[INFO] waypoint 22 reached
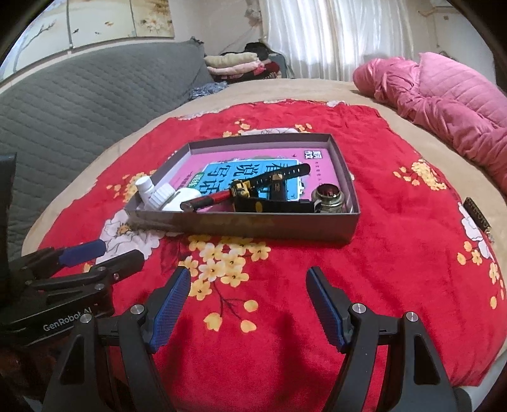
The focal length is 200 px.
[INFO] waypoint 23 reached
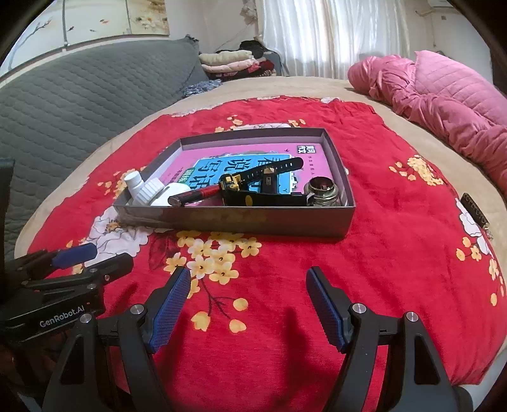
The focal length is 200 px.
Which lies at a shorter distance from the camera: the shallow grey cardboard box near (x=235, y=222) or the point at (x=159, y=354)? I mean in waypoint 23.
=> point at (x=159, y=354)
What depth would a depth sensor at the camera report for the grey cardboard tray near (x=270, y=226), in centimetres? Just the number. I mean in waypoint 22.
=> 19.8
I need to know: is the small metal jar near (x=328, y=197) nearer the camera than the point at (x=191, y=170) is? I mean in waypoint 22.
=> yes
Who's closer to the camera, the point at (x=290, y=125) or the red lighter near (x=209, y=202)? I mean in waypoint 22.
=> red lighter near (x=209, y=202)
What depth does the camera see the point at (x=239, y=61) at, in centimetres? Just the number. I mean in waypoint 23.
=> 141.6
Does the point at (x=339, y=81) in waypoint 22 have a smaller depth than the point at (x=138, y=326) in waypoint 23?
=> no
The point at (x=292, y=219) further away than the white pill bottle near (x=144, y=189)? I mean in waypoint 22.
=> no
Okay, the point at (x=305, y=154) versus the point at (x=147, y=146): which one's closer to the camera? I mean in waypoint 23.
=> point at (x=305, y=154)
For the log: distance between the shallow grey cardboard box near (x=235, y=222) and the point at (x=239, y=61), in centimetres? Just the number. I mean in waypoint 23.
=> 191.2
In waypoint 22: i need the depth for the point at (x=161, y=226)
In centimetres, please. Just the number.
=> 24.3
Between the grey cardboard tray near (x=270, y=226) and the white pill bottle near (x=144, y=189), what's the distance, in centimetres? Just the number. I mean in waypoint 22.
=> 19.1
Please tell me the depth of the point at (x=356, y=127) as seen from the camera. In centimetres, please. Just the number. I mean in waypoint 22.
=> 40.2
